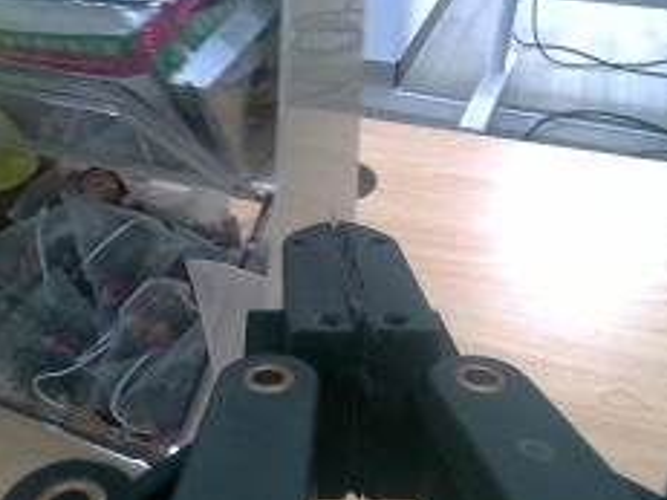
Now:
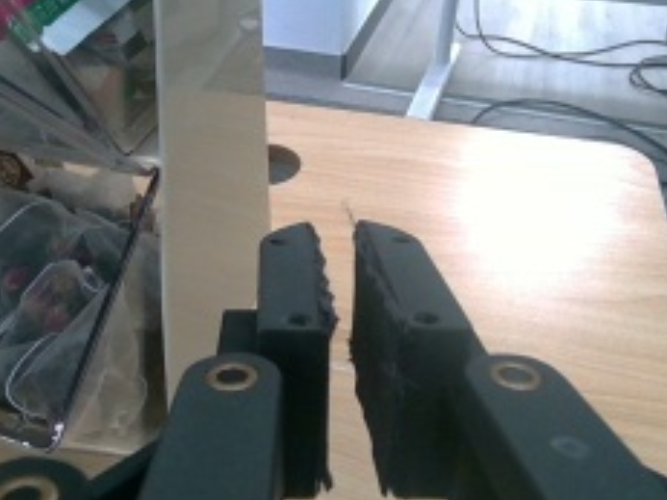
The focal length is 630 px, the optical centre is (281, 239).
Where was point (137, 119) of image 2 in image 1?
[250, 144]
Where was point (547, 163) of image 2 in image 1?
[630, 186]
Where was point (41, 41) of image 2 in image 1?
[183, 74]
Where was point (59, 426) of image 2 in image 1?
[172, 446]
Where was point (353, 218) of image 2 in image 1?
[432, 237]
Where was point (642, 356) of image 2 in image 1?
out of view
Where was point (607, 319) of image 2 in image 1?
out of view
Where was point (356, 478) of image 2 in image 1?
out of view
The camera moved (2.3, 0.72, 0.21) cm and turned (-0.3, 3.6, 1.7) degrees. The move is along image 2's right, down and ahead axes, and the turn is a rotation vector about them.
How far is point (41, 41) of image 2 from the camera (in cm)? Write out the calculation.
Match in image 1: (183, 74)
Lens distortion: small
Corrected for the turn = (183, 74) rotated by (0.3, -3.6, -1.7) degrees = (137, 72)
Disparity in x = 137 − 41 = 96 px
Pixels from centre = 137 − 281 = -144 px
Depth = (focal length × move right − pixels from centre × move ahead) / disparity = (630 × 2.3 − (-144) × 0.21) / 96 = (1449 − (-30.24)) / 96 = 1479.24 / 96 = 15.4 cm
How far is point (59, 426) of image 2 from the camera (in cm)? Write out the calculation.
Match in image 1: (172, 446)
Lens distortion: small
Corrected for the turn = (172, 446) rotated by (0.3, -3.6, -1.7) degrees = (137, 449)
Disparity in x = 137 − 59 = 78 px
Pixels from centre = 137 − 281 = -144 px
Depth = (focal length × move right − pixels from centre × move ahead) / disparity = (630 × 2.3 − (-144) × 0.21) / 78 = (1449 − (-30.24)) / 78 = 1479.24 / 78 = 19.0 cm
